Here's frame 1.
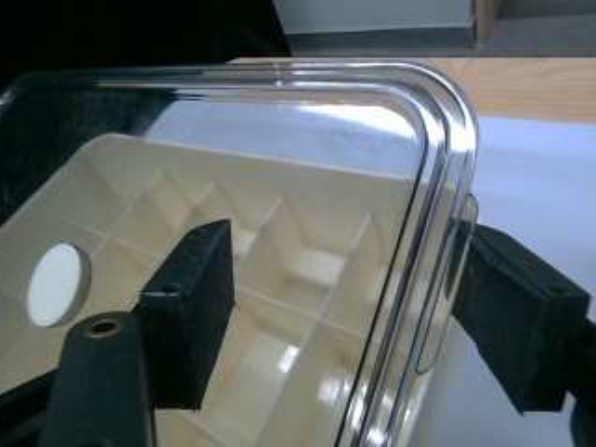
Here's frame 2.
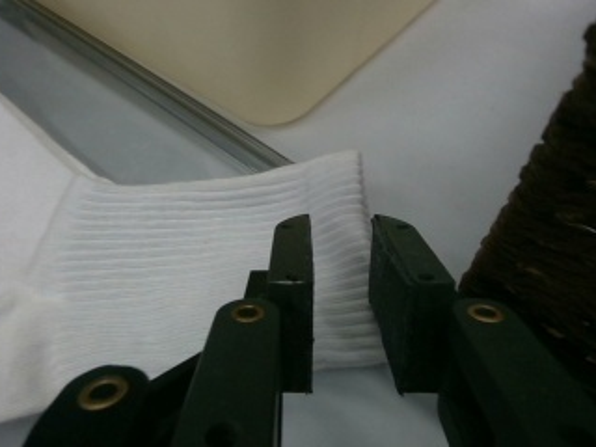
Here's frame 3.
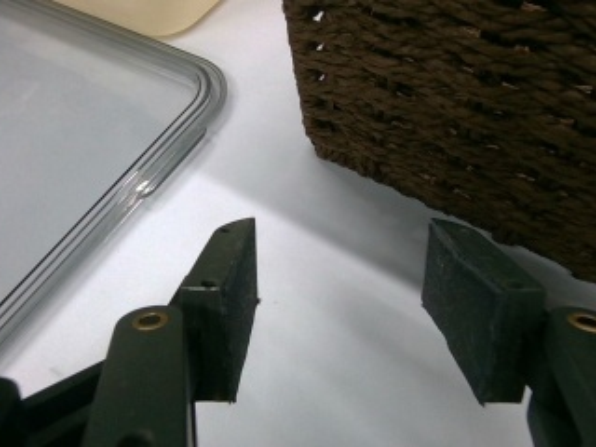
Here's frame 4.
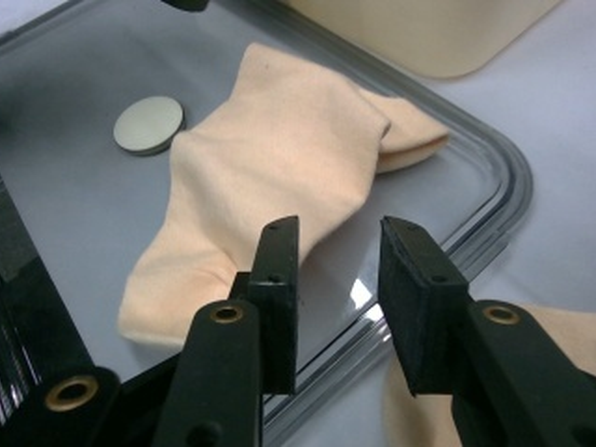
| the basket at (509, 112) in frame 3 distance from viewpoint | 4.1 in. |
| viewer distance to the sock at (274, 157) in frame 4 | 5.9 in. |
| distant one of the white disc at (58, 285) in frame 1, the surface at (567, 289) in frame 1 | The white disc at (58, 285) in frame 1. |
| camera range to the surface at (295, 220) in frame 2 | 4.0 in. |
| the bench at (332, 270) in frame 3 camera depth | 5.7 in. |
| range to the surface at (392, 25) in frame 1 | 53.5 in. |
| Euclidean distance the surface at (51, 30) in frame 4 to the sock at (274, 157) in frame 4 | 8.7 in. |
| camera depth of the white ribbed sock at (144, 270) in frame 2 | 5.4 in. |
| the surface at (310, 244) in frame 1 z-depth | 10.6 in. |
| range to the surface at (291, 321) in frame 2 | 3.0 in. |
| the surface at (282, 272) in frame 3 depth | 5.7 in. |
